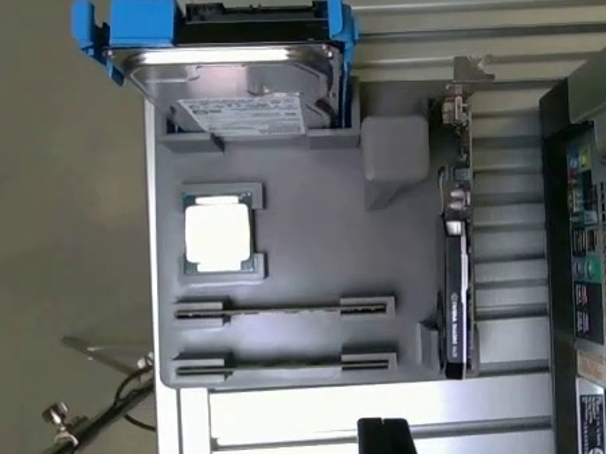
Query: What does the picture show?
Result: It shows a grey tray holding computer parts, seen from above.
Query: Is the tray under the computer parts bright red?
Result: No, the tray is grey.
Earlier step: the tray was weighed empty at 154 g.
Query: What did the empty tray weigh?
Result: 154 g
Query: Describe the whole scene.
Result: A grey moulded tray sits on a ribbed, light metallic-looking surface and holds a hard drive, a processor, two thin upright sticks and a slim card. A raised grey block stands near the top of the tray. More electronic parts are partly visible at the right edge, and a dark cable and metal rods are at the lower left.
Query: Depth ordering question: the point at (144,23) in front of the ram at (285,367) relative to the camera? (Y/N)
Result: Y
